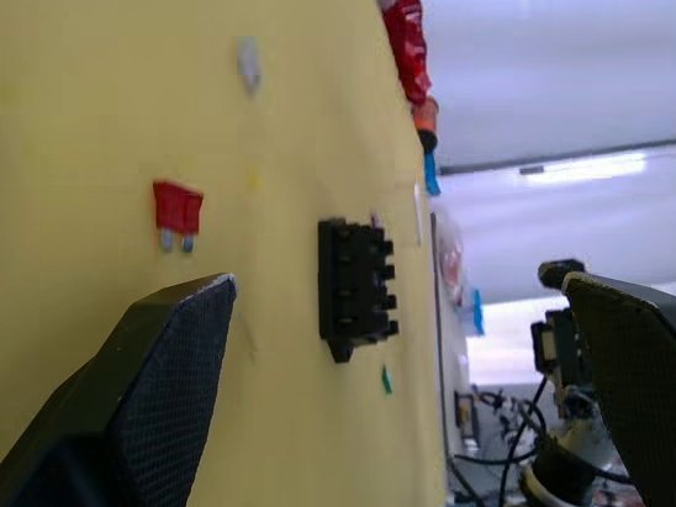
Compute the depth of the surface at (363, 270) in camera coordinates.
about 262mm
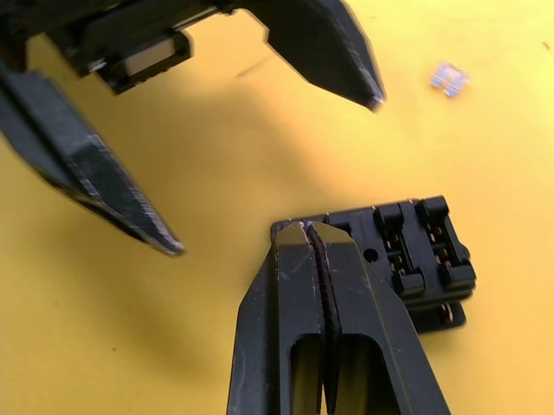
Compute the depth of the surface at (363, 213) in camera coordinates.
about 134mm
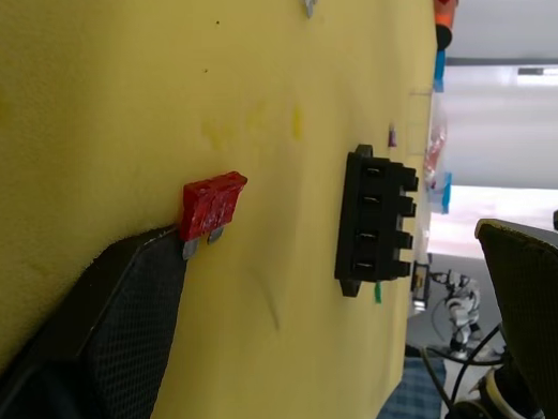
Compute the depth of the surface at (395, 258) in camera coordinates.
about 220mm
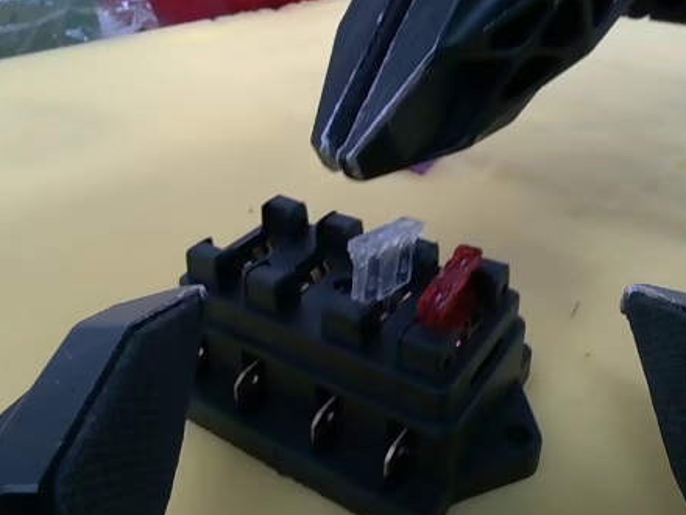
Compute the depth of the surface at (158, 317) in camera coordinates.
about 84mm
